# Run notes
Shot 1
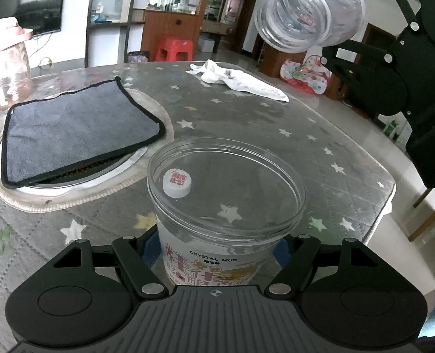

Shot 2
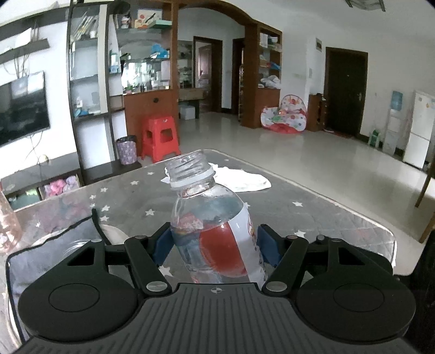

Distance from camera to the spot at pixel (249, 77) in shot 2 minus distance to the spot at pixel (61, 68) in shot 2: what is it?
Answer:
2.149 m
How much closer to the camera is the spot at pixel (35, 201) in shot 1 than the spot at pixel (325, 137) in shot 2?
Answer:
3.417 m
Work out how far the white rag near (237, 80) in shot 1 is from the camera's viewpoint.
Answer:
0.515 m
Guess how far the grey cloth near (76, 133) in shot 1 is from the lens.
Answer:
0.253 m
